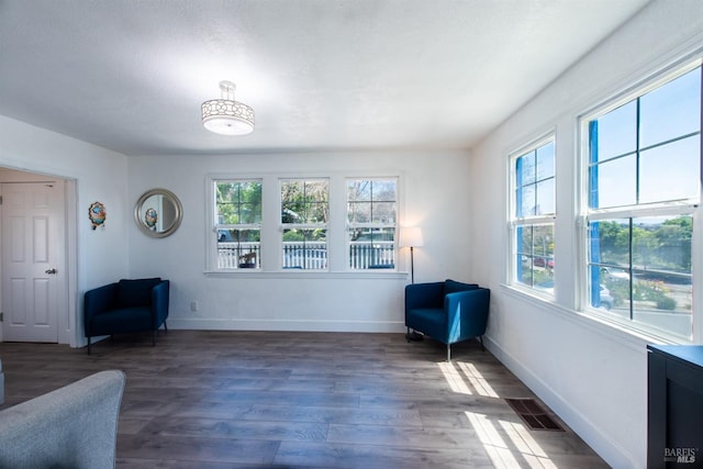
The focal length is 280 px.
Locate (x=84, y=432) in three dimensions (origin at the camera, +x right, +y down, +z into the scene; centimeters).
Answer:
(-103, 76, 108)

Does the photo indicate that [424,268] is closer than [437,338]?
No

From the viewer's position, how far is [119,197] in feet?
13.0

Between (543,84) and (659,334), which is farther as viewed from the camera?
(543,84)

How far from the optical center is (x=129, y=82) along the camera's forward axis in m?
2.11

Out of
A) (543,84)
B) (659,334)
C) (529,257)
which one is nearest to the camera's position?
(659,334)

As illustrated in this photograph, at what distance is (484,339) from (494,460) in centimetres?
180

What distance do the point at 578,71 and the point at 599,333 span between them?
1.71 m

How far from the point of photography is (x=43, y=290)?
3.56 m

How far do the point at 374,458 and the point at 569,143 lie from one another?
2480mm

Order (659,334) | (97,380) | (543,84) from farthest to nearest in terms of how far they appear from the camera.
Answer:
(543,84) → (659,334) → (97,380)

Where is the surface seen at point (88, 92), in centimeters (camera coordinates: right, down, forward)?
(-211, -114, 226)

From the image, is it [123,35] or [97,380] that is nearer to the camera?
[97,380]

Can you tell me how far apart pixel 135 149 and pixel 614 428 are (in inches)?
213

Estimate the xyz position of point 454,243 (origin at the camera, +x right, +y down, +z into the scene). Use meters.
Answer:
(1.40, 0.12, 3.85)

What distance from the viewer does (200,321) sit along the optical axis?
13.1 ft

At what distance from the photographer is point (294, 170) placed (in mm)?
3963

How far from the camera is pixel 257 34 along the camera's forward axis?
1.59 m

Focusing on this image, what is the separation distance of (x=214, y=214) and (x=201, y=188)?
41cm

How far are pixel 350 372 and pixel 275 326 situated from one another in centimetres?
162

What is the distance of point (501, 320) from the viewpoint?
119 inches

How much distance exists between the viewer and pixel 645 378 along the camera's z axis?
1.46 meters

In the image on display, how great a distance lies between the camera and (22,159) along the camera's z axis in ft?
9.32
